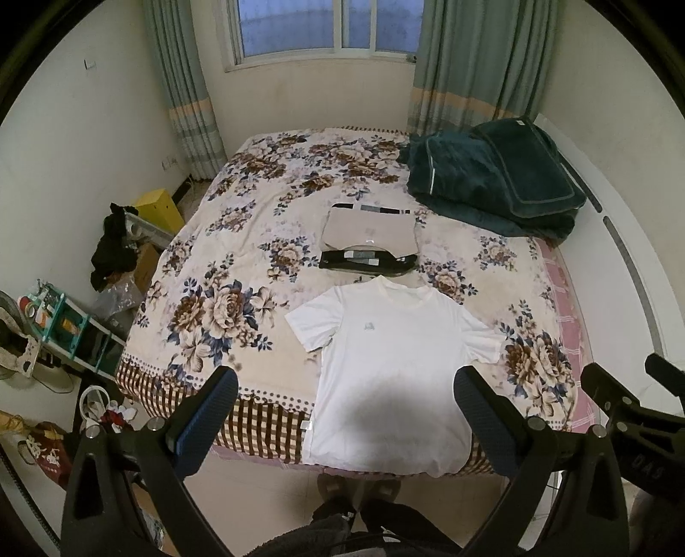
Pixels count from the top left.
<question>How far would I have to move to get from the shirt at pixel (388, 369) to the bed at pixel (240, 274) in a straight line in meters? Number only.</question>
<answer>0.587</answer>
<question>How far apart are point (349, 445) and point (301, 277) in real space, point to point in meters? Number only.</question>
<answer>0.549</answer>
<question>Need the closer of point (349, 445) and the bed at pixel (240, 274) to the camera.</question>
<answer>point (349, 445)</answer>
